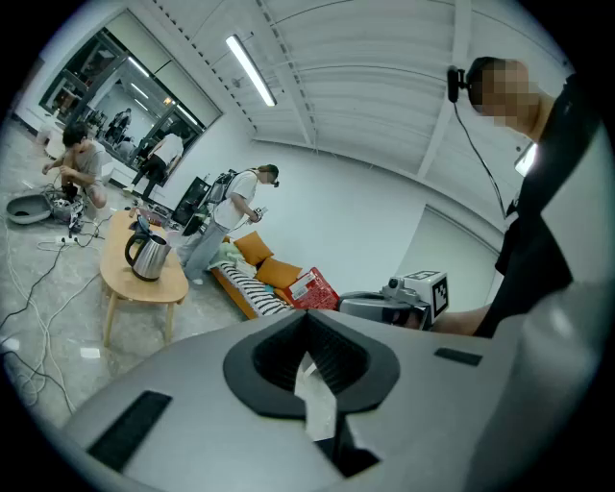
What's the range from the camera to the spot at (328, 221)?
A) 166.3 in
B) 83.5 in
B) 83.5 in

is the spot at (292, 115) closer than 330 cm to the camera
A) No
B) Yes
B) Yes

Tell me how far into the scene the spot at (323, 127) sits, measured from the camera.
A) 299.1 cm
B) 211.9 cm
B) 211.9 cm

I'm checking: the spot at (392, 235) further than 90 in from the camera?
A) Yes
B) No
B) No

